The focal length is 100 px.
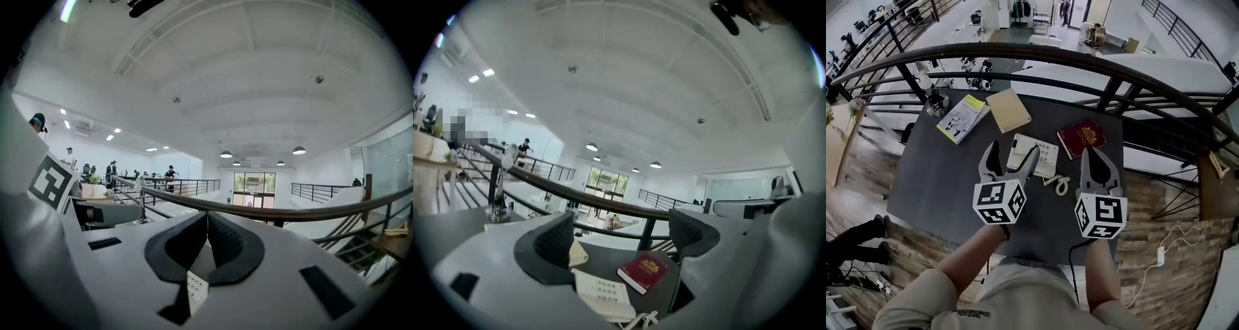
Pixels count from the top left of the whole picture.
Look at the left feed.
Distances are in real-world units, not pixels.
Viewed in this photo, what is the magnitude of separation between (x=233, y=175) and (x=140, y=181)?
7.190 meters

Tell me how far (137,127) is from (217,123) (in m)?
3.036

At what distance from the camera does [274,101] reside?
2.466m

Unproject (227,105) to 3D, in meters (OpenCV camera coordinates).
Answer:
(0.686, -2.026, 3.043)

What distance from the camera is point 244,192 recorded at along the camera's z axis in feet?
22.959

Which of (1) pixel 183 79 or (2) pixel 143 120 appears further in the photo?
(2) pixel 143 120

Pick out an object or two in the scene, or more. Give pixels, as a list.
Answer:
- keypad (195, 288)

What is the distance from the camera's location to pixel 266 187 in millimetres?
6349

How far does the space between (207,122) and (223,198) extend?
571.1cm

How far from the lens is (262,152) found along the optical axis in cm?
589.3

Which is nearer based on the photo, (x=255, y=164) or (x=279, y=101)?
(x=279, y=101)

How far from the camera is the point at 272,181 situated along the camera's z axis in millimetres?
6169

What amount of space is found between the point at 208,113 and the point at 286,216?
3.847 metres

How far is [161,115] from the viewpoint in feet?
9.912

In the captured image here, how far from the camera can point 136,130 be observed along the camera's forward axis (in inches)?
98.20

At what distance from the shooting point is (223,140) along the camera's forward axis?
17.710 ft

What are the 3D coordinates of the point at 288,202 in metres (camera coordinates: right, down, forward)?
(5.496, 2.643, 5.307)

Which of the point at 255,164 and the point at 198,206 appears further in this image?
the point at 255,164
